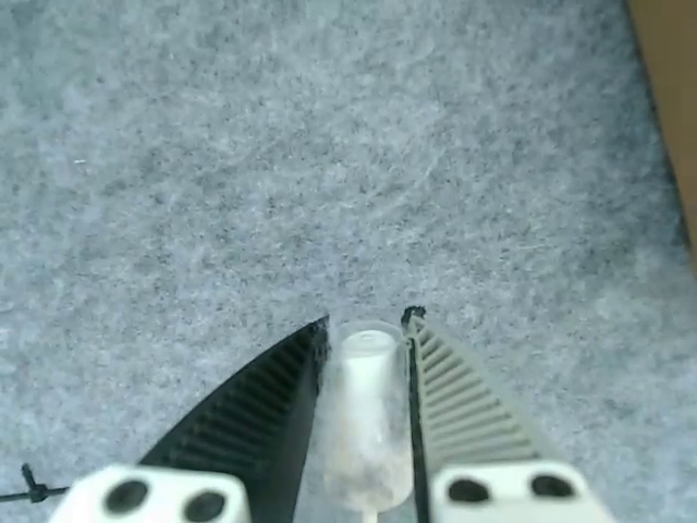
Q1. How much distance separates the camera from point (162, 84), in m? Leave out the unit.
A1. 0.126

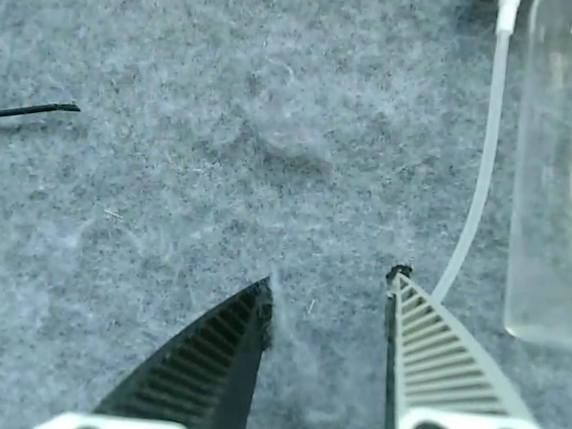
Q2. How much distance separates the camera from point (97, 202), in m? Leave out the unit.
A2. 0.141

